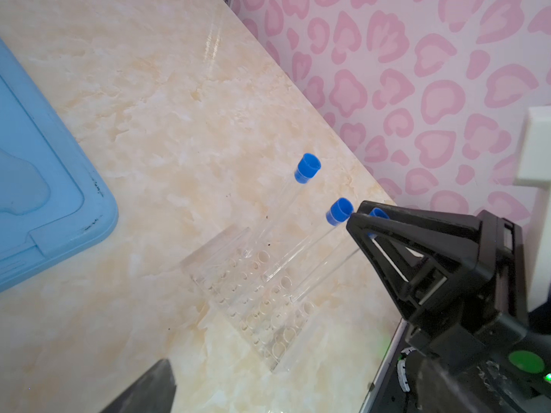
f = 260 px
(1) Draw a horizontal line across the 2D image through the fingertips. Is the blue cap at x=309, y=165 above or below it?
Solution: Above.
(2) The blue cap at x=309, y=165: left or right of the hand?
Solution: Right.
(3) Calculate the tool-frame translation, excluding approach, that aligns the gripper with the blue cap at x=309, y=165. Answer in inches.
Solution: Right by 0.5 in; up by 1.5 in.
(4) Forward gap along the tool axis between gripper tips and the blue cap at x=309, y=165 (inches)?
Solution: 5.3 in.
